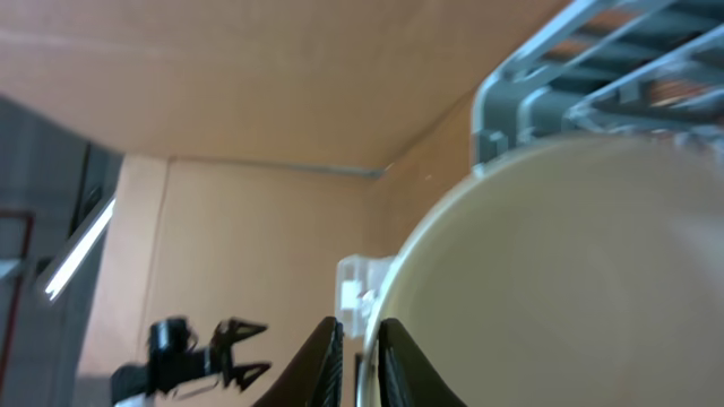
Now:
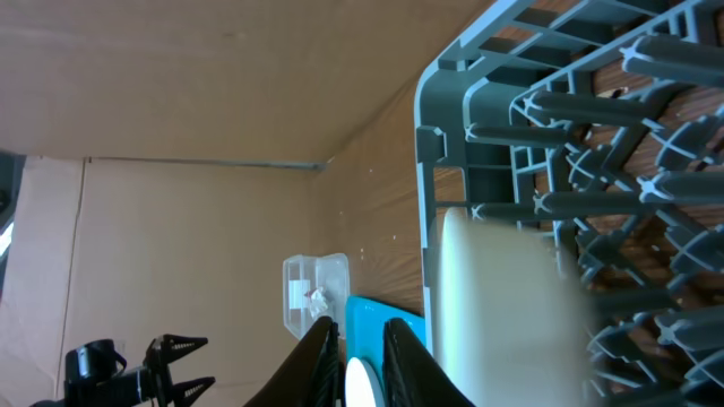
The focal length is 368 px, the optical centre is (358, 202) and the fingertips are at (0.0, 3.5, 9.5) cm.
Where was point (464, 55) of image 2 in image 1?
[523, 67]
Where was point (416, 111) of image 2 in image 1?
[476, 118]
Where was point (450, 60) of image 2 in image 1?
[509, 71]
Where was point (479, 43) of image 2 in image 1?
[536, 56]
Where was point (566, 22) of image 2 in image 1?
[621, 36]
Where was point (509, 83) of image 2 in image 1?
[568, 90]
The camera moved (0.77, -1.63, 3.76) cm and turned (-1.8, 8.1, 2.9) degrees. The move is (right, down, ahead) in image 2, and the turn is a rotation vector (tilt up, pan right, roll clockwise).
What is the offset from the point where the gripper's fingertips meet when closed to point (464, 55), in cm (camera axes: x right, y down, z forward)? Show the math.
Same point in image 1: (523, 67)
Lens distortion: small
Corrected for the turn = (523, 67) rotated by (1.8, -8.1, -2.9) degrees = (459, 54)
Parallax in x = 459 - 464 = -5 px, too small to triangulate
Depth by eye ≈ 25.3 cm
Right of the camera = (x - centre x) * depth / focal length = (464 - 358) * 25.3 / 368 = 7.3 cm
Down from the camera = (y - centre y) * depth / focal length = (55 - 202) * 25.3 / 368 = -10.1 cm
From the fingertips = (right, down, depth) - fingertips = (7.3, -10.1, 25.3) - (0.0, 3.5, 9.5) = (7.3, -13.6, 15.8) cm
If I closed now, would that point be between the fingertips? no
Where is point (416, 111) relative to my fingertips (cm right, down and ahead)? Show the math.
Same point in image 1: (476, 118)
Lens distortion: small
Corrected for the turn = (476, 118) rotated by (1.8, -8.1, -2.9) degrees = (417, 104)
Parallax in y = 104 - 111 = -7 px, too small to triangulate
Depth by eye ≈ 29.1 cm
Right of the camera = (x - centre x) * depth / focal length = (416 - 358) * 29.1 / 368 = 4.6 cm
Down from the camera = (y - centre y) * depth / focal length = (111 - 202) * 29.1 / 368 = -7.2 cm
From the fingertips = (right, down, depth) - fingertips = (4.6, -7.2, 29.1) - (0.0, 3.5, 9.5) = (4.6, -10.7, 19.6) cm
If I closed now, would that point be between the fingertips? no
